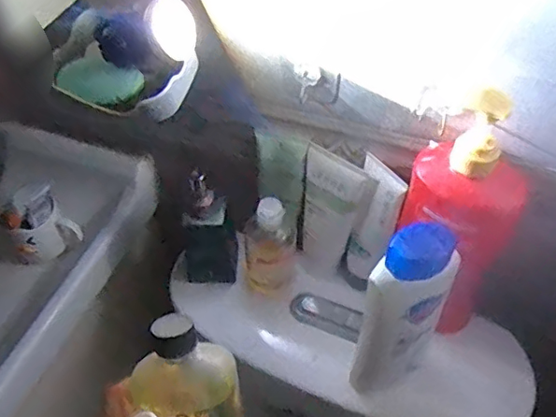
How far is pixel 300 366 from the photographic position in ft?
2.011

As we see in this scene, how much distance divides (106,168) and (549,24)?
56.3 cm

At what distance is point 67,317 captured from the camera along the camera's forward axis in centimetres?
62.4

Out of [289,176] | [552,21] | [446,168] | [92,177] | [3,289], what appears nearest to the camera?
[552,21]

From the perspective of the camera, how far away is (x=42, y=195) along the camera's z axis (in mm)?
629

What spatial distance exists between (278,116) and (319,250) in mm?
172

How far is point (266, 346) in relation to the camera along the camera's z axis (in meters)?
0.634

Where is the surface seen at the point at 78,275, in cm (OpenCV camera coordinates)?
(-23.3, 7.8, 62.6)

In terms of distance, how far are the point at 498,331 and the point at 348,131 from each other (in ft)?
0.932

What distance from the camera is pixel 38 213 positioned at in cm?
64.3

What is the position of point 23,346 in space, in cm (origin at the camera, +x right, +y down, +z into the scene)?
(-27.6, 15.0, 58.0)

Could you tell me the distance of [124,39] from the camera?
47.5 centimetres

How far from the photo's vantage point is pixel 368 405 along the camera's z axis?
1.897 feet

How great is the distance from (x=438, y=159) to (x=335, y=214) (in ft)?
0.515

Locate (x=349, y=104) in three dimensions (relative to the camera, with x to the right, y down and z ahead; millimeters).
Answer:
(67, -98, 519)

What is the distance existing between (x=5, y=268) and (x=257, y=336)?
0.355 metres

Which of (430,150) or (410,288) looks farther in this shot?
(430,150)

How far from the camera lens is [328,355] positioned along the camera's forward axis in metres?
0.615

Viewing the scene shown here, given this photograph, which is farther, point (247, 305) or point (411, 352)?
point (247, 305)

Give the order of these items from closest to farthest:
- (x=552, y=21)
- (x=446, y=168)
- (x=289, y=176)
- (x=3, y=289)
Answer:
1. (x=552, y=21)
2. (x=446, y=168)
3. (x=289, y=176)
4. (x=3, y=289)

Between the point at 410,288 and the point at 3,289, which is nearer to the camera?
the point at 410,288

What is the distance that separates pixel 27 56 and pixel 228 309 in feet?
1.444

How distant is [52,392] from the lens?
694 millimetres
